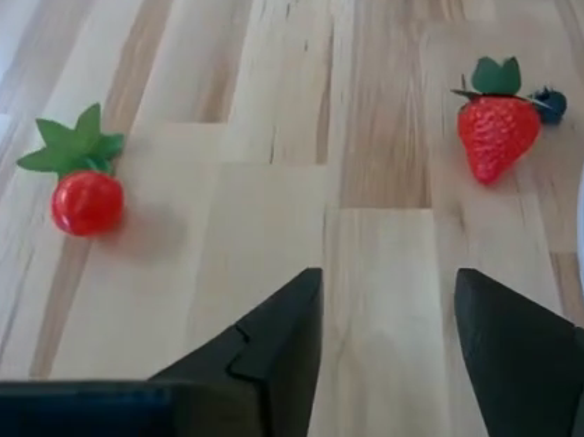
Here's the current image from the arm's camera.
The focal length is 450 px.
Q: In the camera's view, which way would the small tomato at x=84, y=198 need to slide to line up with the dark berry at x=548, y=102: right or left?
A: Right
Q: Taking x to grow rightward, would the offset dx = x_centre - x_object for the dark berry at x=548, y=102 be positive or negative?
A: Negative
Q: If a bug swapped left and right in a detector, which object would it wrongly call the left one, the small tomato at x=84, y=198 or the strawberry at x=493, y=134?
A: The strawberry
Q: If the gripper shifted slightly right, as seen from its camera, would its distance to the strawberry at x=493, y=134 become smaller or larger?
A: Smaller
